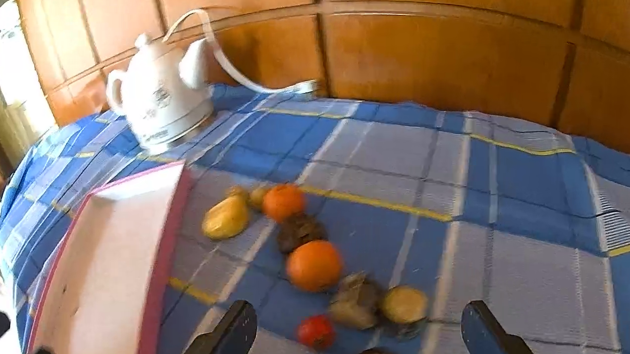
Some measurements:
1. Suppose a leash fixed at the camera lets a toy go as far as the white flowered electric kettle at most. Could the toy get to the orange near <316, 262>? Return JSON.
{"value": "yes"}
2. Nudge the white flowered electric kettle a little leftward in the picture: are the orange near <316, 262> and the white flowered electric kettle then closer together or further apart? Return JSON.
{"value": "further apart"}
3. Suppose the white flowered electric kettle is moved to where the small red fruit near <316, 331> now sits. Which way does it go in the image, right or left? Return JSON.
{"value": "right"}
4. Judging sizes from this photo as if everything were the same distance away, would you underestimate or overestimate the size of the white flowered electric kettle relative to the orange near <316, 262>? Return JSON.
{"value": "underestimate"}
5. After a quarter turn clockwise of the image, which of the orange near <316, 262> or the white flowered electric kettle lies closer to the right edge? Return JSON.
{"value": "the white flowered electric kettle"}
